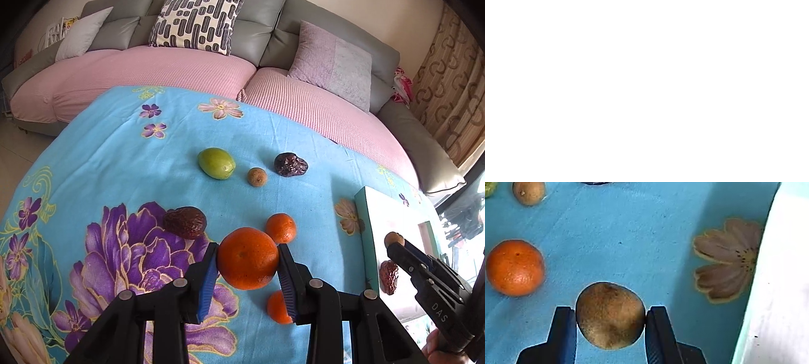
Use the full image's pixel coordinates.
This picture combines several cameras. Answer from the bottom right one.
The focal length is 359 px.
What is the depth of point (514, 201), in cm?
27.9
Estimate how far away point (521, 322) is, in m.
0.202
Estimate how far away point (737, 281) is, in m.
0.204
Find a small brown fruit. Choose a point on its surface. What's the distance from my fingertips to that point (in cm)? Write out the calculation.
Where the fingertips would meet: at (609, 324), depth ≈ 12.9 cm
Small brown fruit: at (609, 314), depth ≈ 12.0 cm
Forward = object depth − fingertip depth = 12.0 − 12.9 = -0.9 cm
Right of the fingertips ≈ 0.0 cm
Down from the fingertips ≈ -0.6 cm
Total distance = √(forward² + right² + down²) = √((-0.9)² + 0.0² + (-0.6)²) = 1.1 cm
